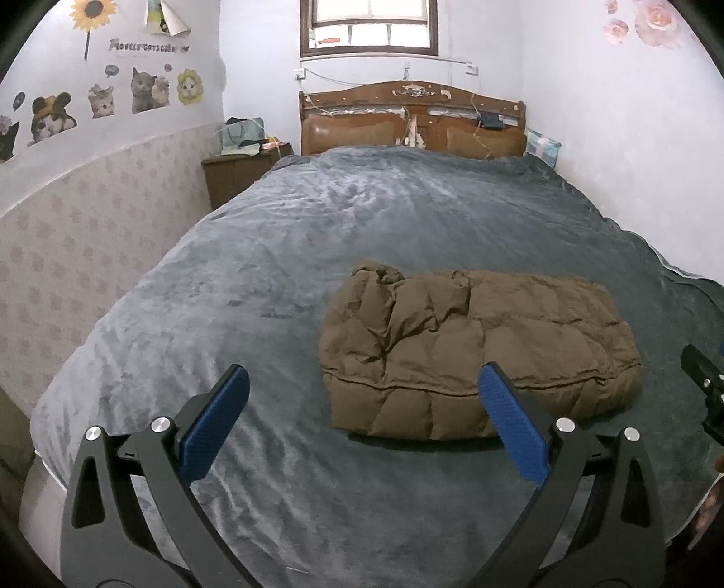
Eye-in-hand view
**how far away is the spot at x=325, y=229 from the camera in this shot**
Around 0.815 meters.

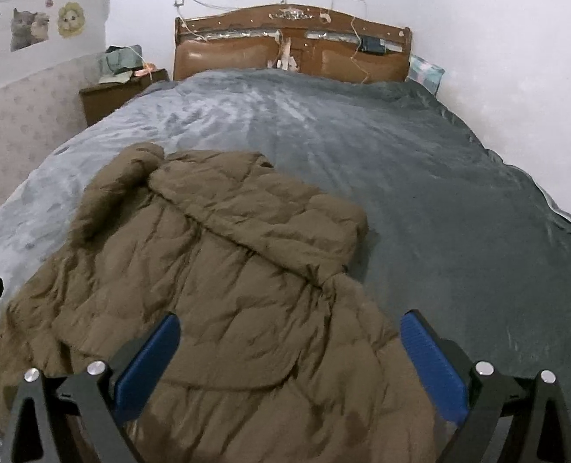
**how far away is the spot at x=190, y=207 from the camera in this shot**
Around 0.430 meters.

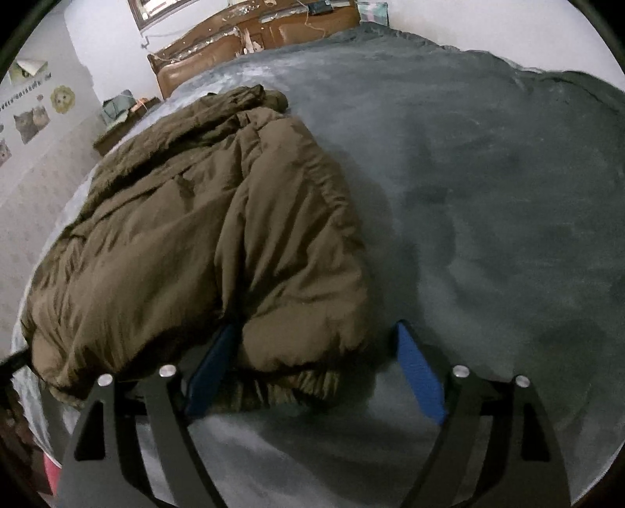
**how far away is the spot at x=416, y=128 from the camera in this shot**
Around 0.238 meters.

